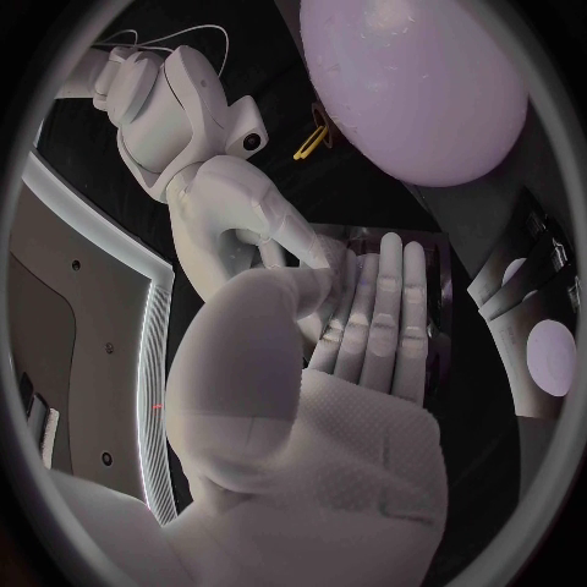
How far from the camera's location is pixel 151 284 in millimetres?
1109

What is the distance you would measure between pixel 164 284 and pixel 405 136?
5.685 feet

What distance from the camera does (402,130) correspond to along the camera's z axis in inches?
2.17

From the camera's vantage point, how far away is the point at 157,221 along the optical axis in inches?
40.49

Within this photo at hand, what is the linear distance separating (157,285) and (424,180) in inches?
67.24

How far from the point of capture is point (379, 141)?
0.229 feet

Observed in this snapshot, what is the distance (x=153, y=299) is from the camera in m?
1.11

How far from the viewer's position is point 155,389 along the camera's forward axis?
884 mm

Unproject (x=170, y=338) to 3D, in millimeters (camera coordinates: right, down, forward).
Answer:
(-1013, 283, 1099)

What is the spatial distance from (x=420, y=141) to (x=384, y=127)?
0.74 inches

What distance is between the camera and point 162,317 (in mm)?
1141

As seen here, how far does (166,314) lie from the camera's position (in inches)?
46.84

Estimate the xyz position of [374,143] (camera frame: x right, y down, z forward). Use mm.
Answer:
(46, -70, 74)

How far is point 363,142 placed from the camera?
0.08m

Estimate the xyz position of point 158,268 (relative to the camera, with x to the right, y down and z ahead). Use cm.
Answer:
(-126.5, -19.3, 121.0)
